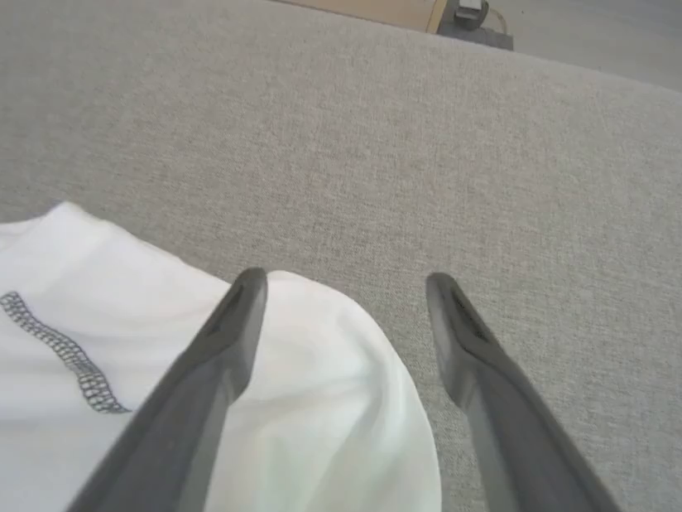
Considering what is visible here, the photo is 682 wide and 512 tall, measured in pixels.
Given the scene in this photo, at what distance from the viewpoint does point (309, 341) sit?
152 millimetres

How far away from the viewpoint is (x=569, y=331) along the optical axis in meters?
0.18

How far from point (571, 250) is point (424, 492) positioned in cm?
13.4

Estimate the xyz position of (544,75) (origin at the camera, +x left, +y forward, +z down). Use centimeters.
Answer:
(-12.7, 25.3, -11.2)

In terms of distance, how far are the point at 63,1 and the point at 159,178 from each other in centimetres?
14.5

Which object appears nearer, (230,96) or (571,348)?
(571,348)

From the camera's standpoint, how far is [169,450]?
0.206 ft

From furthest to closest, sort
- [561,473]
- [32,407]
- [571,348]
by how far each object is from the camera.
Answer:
[571,348] → [32,407] → [561,473]

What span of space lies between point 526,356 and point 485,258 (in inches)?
1.81

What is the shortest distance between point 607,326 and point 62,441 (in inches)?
8.83

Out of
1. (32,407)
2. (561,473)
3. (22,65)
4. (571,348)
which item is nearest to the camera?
(561,473)

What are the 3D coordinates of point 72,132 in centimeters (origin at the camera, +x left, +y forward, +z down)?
(13.0, 19.1, -5.9)

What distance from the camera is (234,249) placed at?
0.18 meters

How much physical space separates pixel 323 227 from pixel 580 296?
0.407 feet

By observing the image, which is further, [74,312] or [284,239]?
[284,239]

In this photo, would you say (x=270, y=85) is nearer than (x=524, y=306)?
No

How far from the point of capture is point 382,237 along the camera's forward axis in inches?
7.50

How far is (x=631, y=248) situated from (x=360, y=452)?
0.553 ft

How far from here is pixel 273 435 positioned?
0.14 meters

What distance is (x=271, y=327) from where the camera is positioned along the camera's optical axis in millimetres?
152

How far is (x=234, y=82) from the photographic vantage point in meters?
0.22

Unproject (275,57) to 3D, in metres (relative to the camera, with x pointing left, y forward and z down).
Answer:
(0.037, 0.228, -0.113)

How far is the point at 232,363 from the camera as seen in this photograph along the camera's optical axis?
0.266 feet
